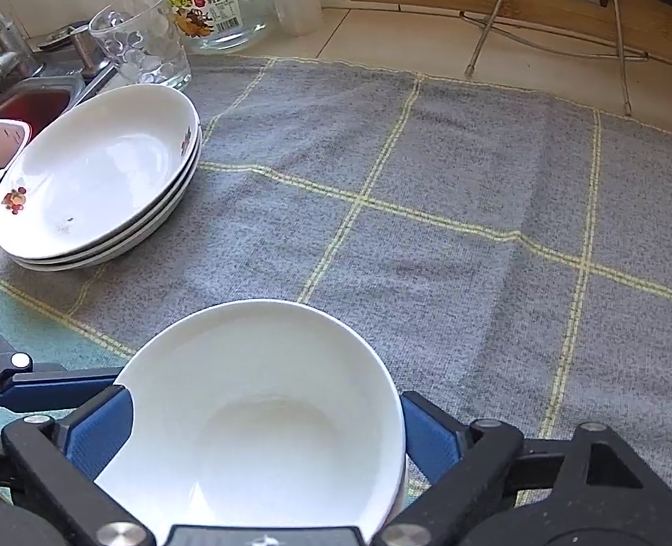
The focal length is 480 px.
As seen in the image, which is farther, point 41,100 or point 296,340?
point 41,100

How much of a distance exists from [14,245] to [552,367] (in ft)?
1.173

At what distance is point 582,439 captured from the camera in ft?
0.264

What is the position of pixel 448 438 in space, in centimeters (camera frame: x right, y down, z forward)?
(2.6, 3.7, 10.3)

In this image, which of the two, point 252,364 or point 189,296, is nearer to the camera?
point 252,364

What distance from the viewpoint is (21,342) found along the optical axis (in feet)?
0.916

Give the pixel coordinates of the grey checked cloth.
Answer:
[476, 242]

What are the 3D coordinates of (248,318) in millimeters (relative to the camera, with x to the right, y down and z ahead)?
(-26, 13, 142)

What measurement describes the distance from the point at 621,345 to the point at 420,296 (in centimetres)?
12.2

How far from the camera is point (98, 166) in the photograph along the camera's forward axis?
0.351 m

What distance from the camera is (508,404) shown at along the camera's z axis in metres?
0.225

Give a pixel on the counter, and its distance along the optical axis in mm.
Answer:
(365, 33), 438 mm

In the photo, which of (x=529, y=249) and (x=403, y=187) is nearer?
(x=529, y=249)

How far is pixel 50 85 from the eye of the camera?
0.515 m

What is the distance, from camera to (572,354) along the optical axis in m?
0.234

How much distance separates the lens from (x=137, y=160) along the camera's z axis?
0.346 m

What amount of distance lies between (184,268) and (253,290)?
0.168ft

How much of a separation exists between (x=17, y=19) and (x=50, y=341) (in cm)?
69.3

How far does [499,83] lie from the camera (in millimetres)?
366
